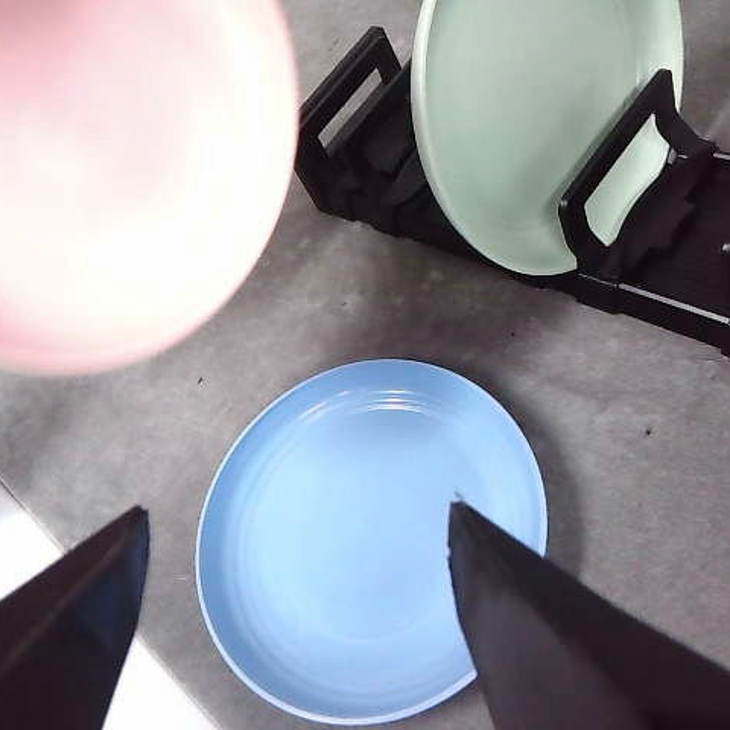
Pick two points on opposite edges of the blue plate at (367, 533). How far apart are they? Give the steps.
Real span ≈ 19.5 cm
Opposite edges: (272, 703), (457, 376)
Span in pixels = sqrt((457 - 272)^2 + (703 - 376)^2) = 376 px
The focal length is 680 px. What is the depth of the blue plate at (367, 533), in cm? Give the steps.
Depth = focal length * real span / span in pixels = 680 * 19.5 / 376 = 35.3 cm
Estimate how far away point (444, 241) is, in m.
0.466
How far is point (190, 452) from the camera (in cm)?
48.1
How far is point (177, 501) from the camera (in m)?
0.464
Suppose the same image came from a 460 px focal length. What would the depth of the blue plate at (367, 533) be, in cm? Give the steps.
Depth = focal length * real span / span in pixels = 460 * 19.5 / 376 = 23.9 cm
